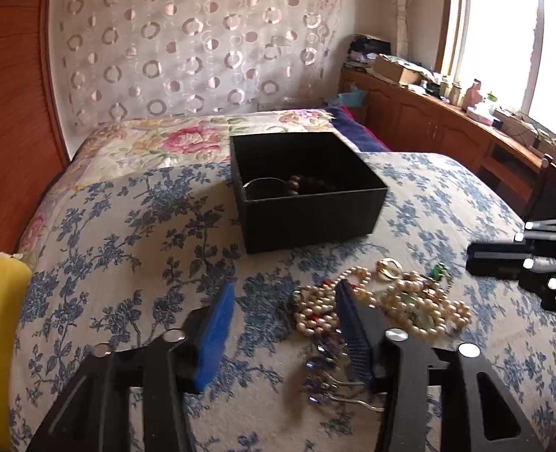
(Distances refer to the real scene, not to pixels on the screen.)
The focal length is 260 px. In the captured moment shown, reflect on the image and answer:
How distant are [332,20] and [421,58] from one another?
2.674ft

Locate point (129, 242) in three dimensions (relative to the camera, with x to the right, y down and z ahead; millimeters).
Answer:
(-146, 16, 222)

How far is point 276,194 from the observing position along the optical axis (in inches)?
10.47

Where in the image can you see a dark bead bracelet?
(306, 182)

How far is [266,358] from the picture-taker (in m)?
0.154

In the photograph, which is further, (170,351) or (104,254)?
(104,254)

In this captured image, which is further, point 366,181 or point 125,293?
point 366,181

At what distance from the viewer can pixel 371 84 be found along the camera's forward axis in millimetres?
1688

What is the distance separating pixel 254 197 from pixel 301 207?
0.081 m

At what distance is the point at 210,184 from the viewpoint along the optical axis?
300 millimetres

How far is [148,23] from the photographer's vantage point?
1.250 metres

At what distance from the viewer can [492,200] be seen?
1.072 feet

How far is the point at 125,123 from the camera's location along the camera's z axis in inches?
43.15

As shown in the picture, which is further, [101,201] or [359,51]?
[359,51]

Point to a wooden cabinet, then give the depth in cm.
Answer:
(431,122), 127.0 cm

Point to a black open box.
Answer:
(310, 226)

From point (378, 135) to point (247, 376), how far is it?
6.455 ft

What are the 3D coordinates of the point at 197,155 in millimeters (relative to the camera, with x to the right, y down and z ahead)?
(-319, -278, 951)

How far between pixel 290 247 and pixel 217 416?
0.497ft

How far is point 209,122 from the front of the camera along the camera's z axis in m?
1.213
